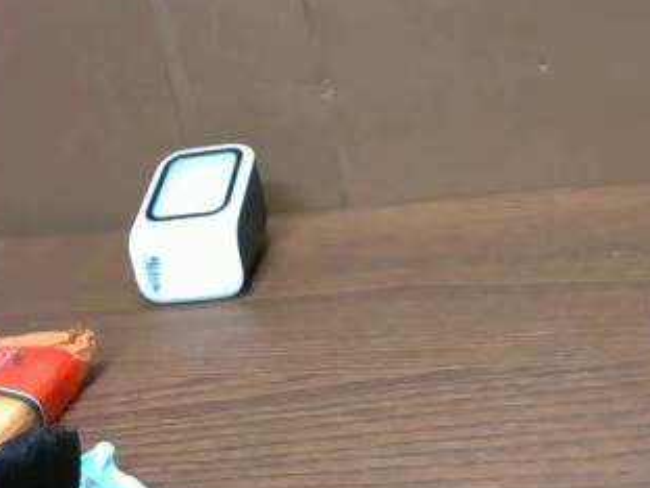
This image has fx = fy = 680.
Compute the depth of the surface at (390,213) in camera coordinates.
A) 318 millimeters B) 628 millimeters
B
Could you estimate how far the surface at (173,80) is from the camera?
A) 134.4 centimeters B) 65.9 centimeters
B
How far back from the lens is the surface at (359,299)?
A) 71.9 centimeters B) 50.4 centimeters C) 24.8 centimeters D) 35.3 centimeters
B
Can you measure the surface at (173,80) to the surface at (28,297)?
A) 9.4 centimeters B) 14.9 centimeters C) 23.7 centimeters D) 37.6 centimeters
C
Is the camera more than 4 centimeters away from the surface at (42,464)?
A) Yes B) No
A
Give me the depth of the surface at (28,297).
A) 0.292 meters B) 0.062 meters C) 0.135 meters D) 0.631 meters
D
